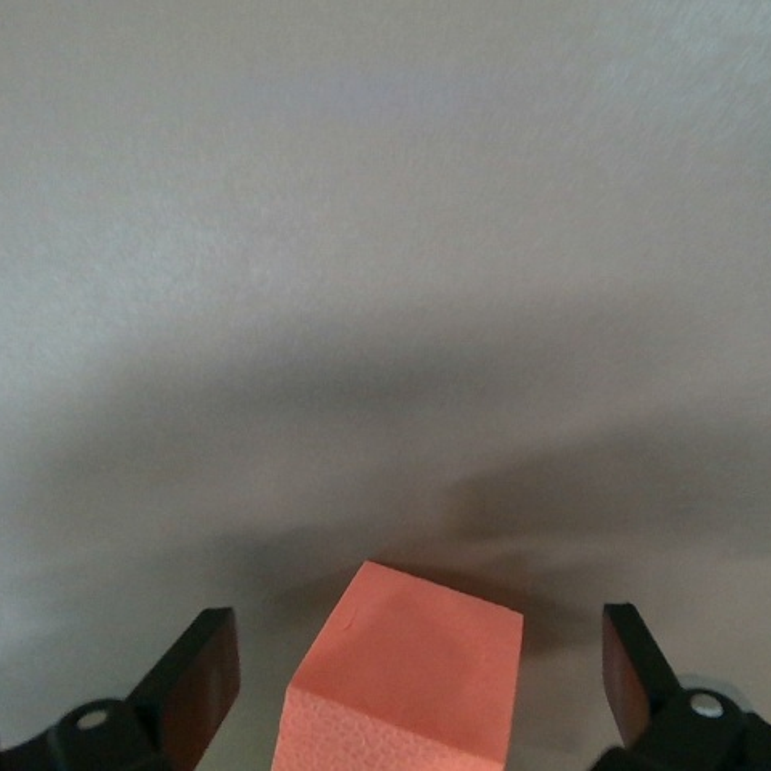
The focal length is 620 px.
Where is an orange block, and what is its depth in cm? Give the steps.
Location: (403, 686)
Endpoints: (302, 663), (514, 692)
Size in the image = sqrt((514 - 302)^2 + (692 - 663)^2) = 214 px
Actual size ≈ 5.8 cm
Depth = focal length * actual size / size in the image = 620 * 5.8 / 214 = 16.8 cm
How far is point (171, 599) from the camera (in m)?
0.237
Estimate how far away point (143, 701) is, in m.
0.112
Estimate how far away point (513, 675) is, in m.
0.178
